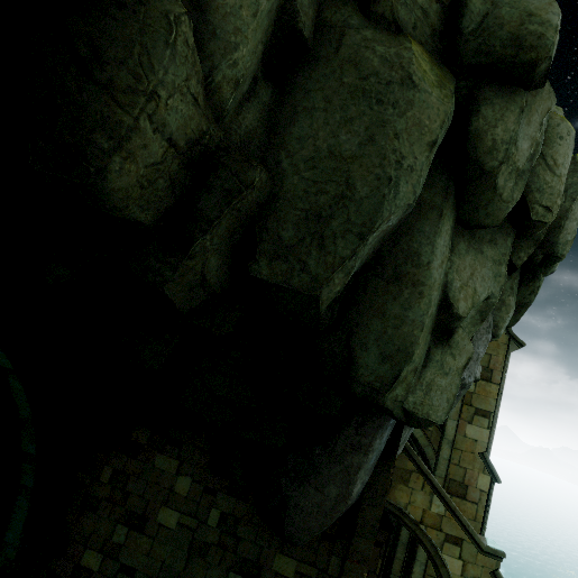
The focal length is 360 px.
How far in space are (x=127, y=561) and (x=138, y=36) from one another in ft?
36.7

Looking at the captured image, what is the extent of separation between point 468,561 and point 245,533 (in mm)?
7775

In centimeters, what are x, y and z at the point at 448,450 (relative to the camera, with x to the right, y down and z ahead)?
(728, 738, 1545)

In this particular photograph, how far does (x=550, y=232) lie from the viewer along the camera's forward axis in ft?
33.8

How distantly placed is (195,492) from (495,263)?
378 inches

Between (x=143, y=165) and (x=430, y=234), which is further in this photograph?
(x=430, y=234)

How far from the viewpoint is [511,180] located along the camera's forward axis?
7361mm

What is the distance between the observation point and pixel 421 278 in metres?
7.15

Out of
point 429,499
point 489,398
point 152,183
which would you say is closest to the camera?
point 152,183

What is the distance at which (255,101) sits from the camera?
20.9 ft

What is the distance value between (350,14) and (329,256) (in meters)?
4.41

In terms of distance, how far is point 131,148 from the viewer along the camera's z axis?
4.39 metres

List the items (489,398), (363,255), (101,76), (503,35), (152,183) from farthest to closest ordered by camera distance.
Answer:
(489,398)
(503,35)
(363,255)
(152,183)
(101,76)

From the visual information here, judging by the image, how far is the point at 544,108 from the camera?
7.33 metres

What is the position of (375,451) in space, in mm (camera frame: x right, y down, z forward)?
(2065, 3875, 8180)

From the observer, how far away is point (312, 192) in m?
6.48

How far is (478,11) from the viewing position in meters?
7.14

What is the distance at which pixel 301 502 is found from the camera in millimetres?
7933

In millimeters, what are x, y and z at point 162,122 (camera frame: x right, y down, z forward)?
(-1529, -2015, 4654)

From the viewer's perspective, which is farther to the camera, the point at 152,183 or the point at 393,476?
the point at 393,476

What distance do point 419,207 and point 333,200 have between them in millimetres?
2228

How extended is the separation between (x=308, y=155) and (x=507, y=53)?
440 cm

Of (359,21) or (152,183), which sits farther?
(359,21)
